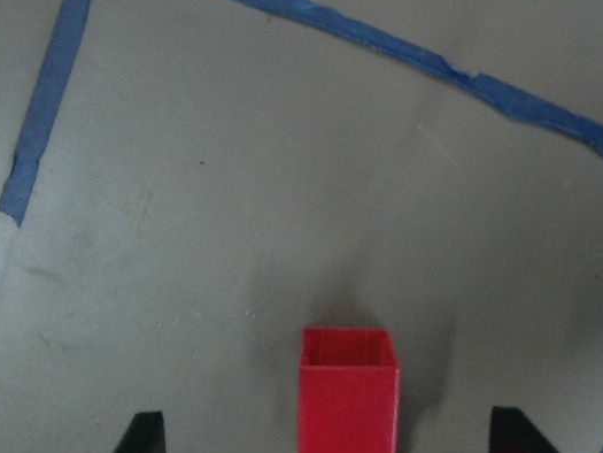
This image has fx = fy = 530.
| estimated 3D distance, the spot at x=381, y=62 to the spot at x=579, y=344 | 12 centimetres. |
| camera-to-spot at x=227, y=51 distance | 18 centimetres. |
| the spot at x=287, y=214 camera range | 19 centimetres. |
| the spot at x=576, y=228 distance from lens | 18 centimetres. |
